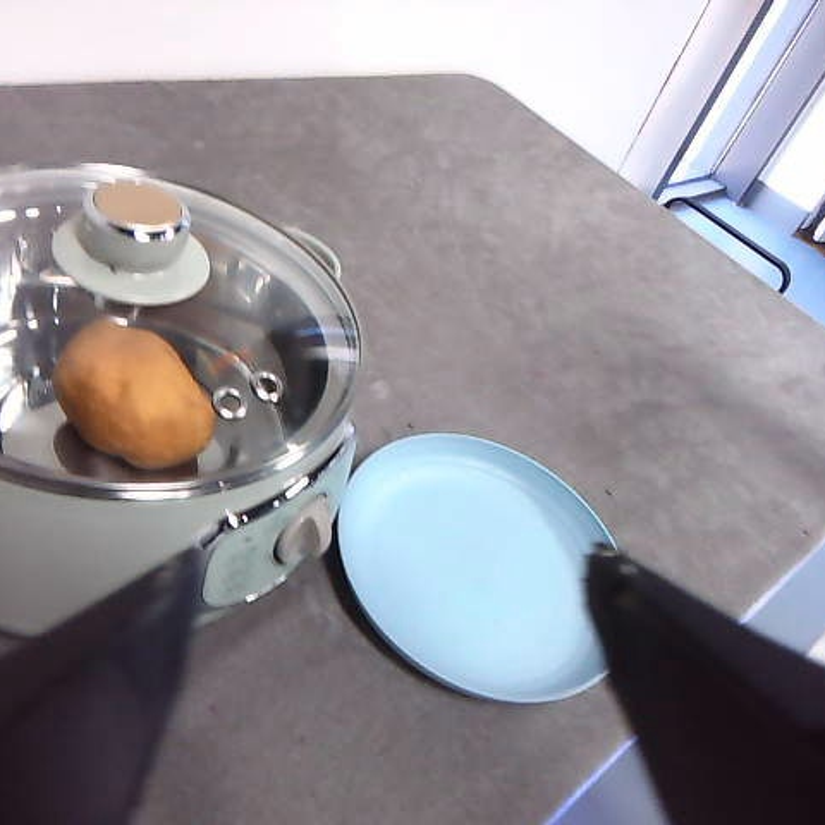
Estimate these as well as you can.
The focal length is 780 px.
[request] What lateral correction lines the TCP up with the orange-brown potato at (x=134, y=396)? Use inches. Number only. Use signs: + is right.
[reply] -5.1
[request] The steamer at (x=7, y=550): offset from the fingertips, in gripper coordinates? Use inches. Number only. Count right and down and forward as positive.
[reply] -6.4, 3.9, 6.8
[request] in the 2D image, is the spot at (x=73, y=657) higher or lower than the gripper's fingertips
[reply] lower
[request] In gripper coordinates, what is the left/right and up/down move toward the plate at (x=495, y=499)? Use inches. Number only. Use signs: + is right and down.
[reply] 2.8, 7.0
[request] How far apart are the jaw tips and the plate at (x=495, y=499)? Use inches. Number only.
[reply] 16.8
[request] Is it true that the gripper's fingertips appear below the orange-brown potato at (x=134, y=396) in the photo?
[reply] yes
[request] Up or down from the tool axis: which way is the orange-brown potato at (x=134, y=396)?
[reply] down
